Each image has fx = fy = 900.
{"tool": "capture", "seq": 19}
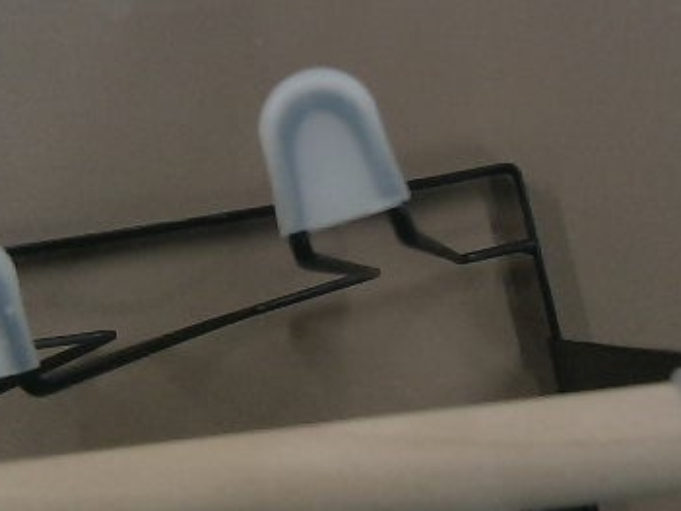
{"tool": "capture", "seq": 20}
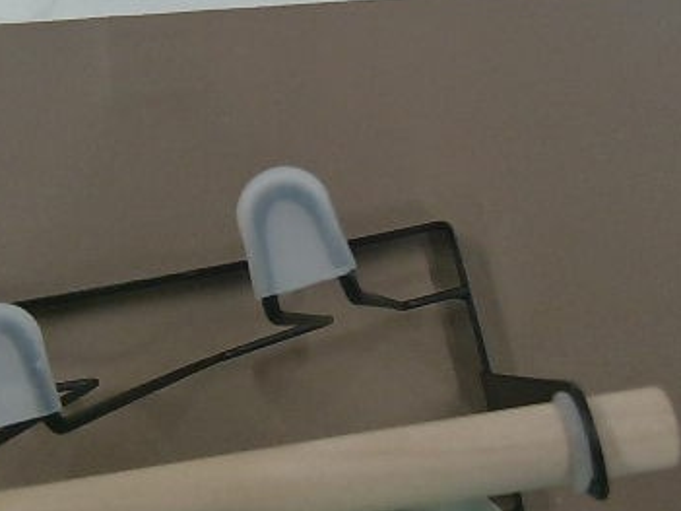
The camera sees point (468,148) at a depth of 34.1 cm.
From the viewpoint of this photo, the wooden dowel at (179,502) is 15.6 cm away.
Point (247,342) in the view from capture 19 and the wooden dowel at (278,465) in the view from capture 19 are 18.5 cm apart.
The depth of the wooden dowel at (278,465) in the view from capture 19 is 11.6 cm.
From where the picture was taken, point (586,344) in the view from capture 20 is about 33.1 cm away.
